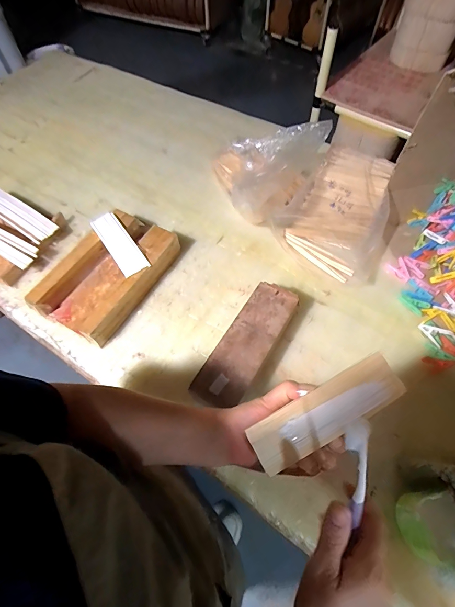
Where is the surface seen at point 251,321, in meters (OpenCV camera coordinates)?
(0.044, 0.033, 0.586)

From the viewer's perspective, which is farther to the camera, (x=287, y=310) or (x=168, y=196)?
(x=168, y=196)

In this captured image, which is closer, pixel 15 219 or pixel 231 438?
pixel 231 438

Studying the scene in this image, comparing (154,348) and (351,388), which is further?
(154,348)

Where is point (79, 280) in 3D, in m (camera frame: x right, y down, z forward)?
(-0.312, -0.048, 0.682)

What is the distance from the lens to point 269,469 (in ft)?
1.048

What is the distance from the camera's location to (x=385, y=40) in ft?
3.743

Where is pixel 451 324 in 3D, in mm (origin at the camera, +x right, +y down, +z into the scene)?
(430, 40, 623)

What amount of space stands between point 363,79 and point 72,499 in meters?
1.273

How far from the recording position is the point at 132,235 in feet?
2.389

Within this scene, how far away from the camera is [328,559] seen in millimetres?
263

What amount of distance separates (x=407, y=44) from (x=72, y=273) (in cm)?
120.3

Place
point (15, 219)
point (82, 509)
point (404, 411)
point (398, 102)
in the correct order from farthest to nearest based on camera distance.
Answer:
point (398, 102), point (15, 219), point (404, 411), point (82, 509)

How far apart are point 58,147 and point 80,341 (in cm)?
71.4

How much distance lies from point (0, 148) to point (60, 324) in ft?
2.426

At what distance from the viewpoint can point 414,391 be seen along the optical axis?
1.894 ft

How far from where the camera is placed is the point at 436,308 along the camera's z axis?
24.93 inches

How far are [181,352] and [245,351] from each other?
13.5 centimetres

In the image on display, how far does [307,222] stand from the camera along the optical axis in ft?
2.530

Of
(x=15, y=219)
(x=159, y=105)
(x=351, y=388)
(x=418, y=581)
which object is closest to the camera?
(x=351, y=388)

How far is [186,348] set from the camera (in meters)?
0.621

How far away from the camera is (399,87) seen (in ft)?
3.290

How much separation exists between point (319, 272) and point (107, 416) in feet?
1.705
